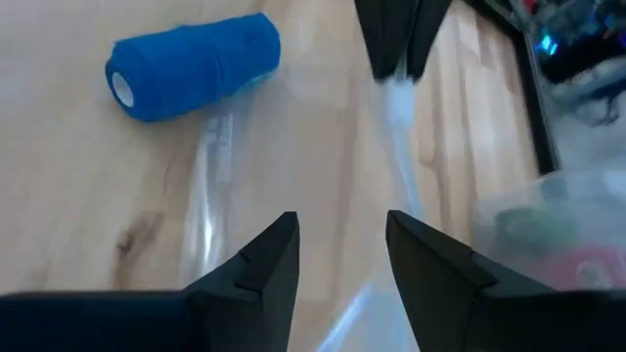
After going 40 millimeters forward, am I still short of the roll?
yes
